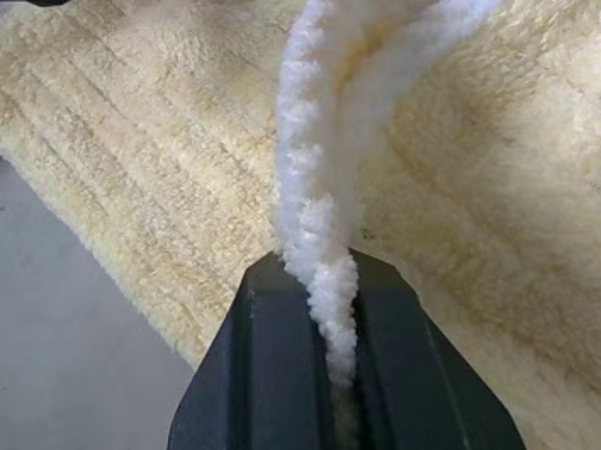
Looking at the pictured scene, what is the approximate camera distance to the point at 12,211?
0.756 feet

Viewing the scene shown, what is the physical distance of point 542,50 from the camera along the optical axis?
10.8cm

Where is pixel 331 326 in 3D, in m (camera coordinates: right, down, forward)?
(0.003, 0.011, 0.073)

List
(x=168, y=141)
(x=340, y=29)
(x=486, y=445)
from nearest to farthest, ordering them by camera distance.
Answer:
(x=486, y=445) < (x=340, y=29) < (x=168, y=141)

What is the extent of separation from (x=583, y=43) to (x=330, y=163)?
51 millimetres

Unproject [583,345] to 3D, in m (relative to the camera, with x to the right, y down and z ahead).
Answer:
(0.039, 0.017, 0.097)

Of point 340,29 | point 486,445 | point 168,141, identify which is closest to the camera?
point 486,445

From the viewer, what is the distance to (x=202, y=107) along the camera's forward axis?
156mm

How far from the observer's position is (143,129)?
168 mm

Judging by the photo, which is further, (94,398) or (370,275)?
(94,398)

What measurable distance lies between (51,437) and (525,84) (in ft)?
0.51

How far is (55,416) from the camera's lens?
187 mm

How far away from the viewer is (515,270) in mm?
98

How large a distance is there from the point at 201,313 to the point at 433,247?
0.216ft

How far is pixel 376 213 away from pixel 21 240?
16.2 cm

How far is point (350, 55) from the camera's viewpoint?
0.322 ft

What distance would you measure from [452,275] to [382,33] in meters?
0.04

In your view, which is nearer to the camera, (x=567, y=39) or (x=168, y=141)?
(x=567, y=39)

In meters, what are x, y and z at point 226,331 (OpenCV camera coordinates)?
(-0.008, 0.012, 0.074)

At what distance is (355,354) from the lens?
0.07m

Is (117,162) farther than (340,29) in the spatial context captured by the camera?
Yes

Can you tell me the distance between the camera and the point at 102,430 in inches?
6.96
